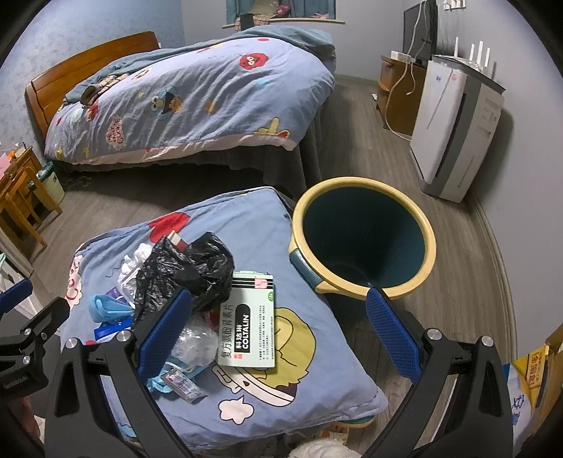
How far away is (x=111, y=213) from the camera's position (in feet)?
2.569

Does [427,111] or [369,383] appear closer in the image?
[369,383]

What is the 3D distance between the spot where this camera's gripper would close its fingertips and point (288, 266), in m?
0.201

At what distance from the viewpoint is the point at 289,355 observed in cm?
24.6

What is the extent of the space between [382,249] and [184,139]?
624 millimetres

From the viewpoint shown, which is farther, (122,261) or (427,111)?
(427,111)

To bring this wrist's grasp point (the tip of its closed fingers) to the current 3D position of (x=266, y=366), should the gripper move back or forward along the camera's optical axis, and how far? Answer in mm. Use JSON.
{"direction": "forward", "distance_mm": 95}

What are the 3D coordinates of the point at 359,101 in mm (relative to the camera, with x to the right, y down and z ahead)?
(721, -1147, 1579)

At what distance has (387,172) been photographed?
87.5 cm

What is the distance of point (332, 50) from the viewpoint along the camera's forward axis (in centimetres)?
50.4

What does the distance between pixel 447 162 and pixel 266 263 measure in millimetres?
820

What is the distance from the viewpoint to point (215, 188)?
82.8 cm

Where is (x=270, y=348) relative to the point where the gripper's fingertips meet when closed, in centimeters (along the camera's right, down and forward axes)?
(-1.1, 10.8, 10.8)

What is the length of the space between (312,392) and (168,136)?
749mm

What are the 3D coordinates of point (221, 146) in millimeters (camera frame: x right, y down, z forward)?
(-146, -216, 508)

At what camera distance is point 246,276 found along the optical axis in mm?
292

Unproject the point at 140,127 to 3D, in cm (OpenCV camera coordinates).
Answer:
(-50.0, -37.6, 60.4)

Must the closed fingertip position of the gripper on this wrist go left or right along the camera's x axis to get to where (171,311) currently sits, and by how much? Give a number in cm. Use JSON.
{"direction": "left", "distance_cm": 4.9}

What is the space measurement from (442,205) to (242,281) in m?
0.899

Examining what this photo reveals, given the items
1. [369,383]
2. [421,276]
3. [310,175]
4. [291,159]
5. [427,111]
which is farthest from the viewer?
[427,111]

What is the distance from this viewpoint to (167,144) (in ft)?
1.968

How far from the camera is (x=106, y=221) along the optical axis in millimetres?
753

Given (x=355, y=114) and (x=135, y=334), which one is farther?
(x=355, y=114)

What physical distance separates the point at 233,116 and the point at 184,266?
0.380m

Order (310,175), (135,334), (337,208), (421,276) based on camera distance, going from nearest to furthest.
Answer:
1. (135,334)
2. (421,276)
3. (337,208)
4. (310,175)

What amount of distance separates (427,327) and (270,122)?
0.643 meters

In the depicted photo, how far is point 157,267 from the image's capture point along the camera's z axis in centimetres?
24.1
